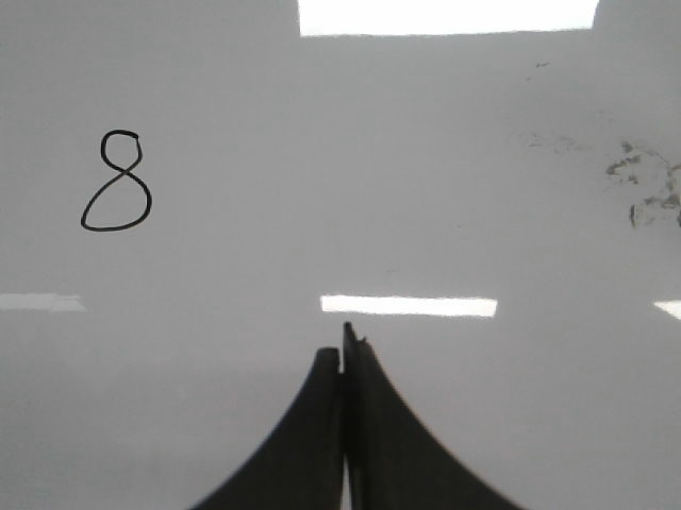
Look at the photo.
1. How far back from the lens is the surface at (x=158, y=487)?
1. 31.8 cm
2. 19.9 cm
1
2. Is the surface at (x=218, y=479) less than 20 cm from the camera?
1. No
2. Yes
1
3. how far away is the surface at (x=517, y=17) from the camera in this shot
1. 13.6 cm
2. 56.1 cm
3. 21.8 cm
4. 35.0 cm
4
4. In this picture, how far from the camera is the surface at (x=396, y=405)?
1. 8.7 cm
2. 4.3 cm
1
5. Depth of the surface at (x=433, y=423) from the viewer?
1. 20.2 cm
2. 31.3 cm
2
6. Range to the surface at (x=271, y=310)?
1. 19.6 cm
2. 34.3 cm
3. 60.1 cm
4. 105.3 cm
2
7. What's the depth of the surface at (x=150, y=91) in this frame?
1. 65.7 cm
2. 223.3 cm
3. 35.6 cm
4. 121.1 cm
3
